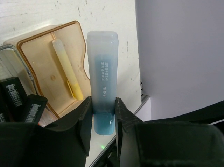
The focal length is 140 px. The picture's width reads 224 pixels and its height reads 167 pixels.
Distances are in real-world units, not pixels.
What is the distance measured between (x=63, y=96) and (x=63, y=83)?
0.083ft

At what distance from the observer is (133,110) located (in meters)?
0.504

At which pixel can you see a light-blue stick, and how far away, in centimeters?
(102, 62), 11.0 centimeters

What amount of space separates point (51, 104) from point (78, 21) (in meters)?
0.157

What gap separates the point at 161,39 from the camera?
42.9 cm

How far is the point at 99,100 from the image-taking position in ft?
0.427

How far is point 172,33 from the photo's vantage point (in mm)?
400

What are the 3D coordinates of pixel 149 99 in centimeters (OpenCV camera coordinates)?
(17.4, 6.6, 59.2)

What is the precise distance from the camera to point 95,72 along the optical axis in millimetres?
115

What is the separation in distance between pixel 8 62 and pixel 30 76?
34 millimetres

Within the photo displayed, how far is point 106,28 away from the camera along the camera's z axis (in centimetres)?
30.1

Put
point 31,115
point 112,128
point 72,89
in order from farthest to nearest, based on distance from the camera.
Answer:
point 72,89 → point 31,115 → point 112,128

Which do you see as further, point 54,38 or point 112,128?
point 54,38

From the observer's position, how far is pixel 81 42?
0.260m

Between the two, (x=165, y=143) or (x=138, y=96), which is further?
(x=138, y=96)

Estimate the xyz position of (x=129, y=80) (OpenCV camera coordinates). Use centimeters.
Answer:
(6.2, -1.4, 43.0)

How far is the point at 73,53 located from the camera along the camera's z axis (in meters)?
0.252

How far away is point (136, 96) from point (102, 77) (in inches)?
15.70
